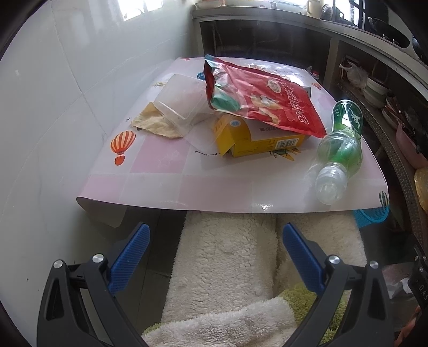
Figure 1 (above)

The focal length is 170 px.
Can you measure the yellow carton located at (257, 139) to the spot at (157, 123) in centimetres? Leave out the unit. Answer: 19.8
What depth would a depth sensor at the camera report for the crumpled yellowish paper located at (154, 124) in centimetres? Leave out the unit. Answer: 29.6
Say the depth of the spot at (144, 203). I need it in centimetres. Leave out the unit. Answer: 20.6
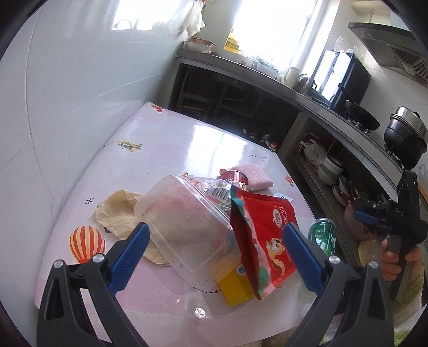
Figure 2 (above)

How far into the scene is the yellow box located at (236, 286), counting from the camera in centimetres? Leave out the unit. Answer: 18.0
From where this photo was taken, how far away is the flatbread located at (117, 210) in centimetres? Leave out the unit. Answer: 22.5
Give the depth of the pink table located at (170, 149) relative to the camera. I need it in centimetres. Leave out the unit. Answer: 40.8
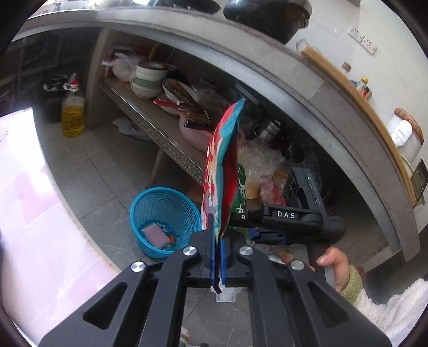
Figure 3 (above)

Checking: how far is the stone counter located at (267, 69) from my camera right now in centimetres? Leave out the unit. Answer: 24.1
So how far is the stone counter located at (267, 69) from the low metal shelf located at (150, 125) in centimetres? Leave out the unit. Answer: 46.1
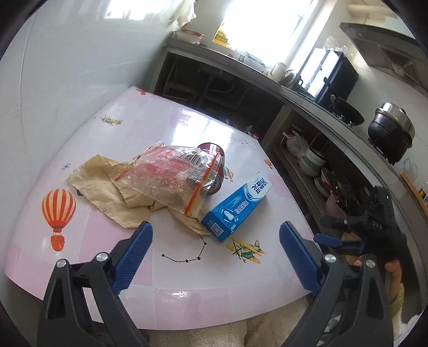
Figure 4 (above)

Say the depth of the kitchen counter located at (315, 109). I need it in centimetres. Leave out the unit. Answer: 72.7
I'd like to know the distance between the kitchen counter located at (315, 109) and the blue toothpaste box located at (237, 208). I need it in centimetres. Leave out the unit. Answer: 83.4
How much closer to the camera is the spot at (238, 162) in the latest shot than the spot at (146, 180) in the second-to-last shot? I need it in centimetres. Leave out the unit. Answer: 37.3
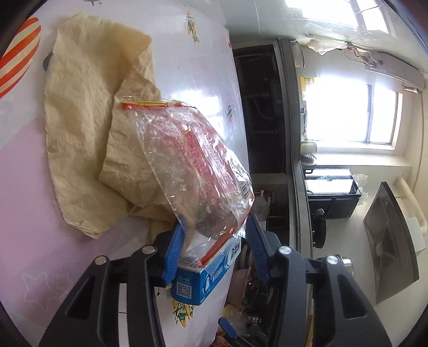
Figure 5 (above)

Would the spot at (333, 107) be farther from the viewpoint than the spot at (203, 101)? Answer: yep
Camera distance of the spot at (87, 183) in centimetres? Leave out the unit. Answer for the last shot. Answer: 7.5
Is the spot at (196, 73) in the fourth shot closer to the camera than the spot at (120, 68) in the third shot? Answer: nope
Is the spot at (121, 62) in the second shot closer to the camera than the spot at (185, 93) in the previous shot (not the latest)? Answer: yep
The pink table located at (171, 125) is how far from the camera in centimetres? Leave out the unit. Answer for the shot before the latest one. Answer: 43.6
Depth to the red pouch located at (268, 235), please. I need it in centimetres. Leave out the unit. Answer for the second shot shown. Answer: 21.1
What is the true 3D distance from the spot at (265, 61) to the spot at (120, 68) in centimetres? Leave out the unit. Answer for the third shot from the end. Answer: 74.8
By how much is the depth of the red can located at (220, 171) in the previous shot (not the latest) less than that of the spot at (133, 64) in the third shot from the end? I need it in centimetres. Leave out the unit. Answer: 32.6
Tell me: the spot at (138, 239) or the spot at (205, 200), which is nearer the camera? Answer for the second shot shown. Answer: spot at (138, 239)
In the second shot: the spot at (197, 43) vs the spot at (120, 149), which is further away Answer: spot at (197, 43)
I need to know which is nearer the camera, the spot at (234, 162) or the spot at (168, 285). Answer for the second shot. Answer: spot at (168, 285)
